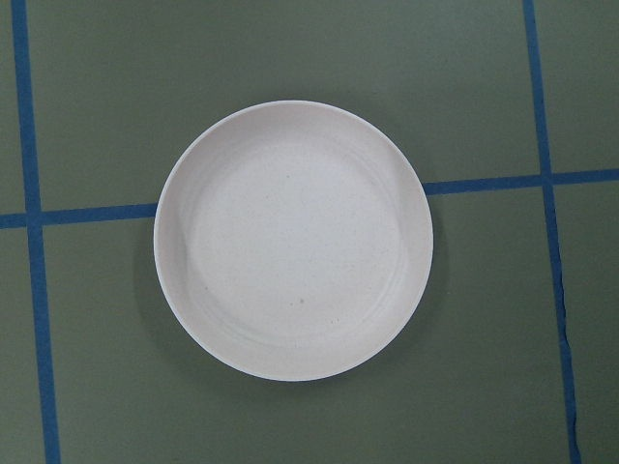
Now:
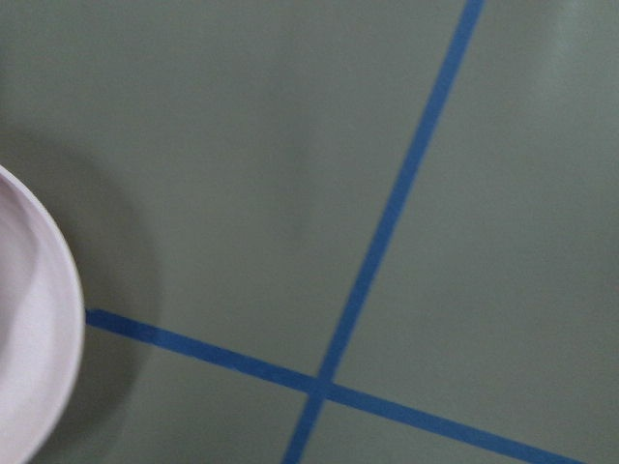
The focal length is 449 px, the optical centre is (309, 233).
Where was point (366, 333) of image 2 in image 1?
[558, 134]
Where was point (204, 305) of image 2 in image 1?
[458, 156]
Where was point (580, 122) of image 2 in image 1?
out of view
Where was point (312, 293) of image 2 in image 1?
[517, 122]
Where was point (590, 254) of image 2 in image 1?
out of view
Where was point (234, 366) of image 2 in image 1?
[491, 187]
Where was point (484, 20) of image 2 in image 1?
out of view
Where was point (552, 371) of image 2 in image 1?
out of view
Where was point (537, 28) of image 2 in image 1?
out of view
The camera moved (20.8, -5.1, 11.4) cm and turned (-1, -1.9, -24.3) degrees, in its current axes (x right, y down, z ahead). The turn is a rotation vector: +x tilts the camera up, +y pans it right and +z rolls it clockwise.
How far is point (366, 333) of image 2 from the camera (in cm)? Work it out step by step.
Same point in image 1: (558, 134)
Lens distortion: small
Without the rotation = (558, 134) rotated by (1, 1.9, 24.3) degrees = (599, 241)
Parallax in x = 599 − 366 = 233 px
Pixels from centre = 599 − 309 = 290 px
Depth = (focal length × move right − pixels from centre × move ahead) ÷ parallax = (449 × 20.8 − 290 × 11.4) ÷ 233 = (9339.2 − 3306) ÷ 233 = 6033.2 ÷ 233 = 25.9 cm
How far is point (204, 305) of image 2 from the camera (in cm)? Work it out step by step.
Same point in image 1: (458, 156)
Lens distortion: small
Without the rotation = (458, 156) rotated by (1, 1.9, 24.3) degrees = (495, 219)
Parallax in x = 495 − 204 = 291 px
Pixels from centre = 495 − 309 = 186 px
Depth = (focal length × move right − pixels from centre × move ahead) ÷ parallax = (449 × 20.8 − 186 × 11.4) ÷ 291 = (9339.2 − 2120.4) ÷ 291 = 7218.8 ÷ 291 = 24.8 cm
